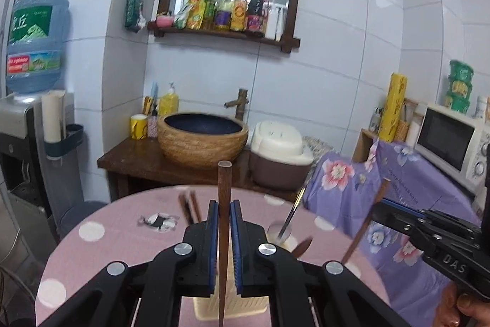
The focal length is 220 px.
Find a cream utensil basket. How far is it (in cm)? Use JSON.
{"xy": [245, 306], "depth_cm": 29.8}
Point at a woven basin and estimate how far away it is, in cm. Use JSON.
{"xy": [202, 142], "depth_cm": 74.7}
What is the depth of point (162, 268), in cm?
6.7
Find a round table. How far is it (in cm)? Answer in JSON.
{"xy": [110, 234], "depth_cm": 44.6}
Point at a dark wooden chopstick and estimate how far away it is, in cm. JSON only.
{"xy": [224, 206], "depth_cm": 11.8}
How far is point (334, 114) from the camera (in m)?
1.101
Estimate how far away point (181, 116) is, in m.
0.995
